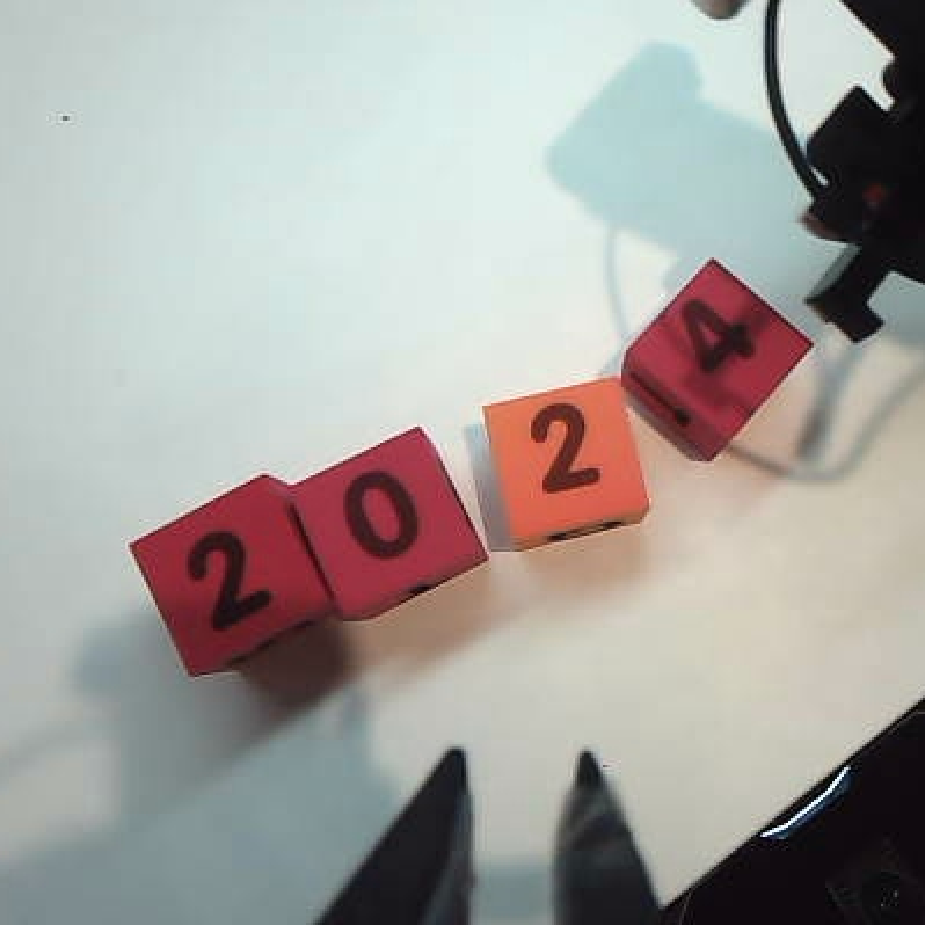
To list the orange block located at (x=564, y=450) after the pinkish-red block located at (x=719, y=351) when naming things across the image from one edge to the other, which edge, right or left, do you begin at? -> right
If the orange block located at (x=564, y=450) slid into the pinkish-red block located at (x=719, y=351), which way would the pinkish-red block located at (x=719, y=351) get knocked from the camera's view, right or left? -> right
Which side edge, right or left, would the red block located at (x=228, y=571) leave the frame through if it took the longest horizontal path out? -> right
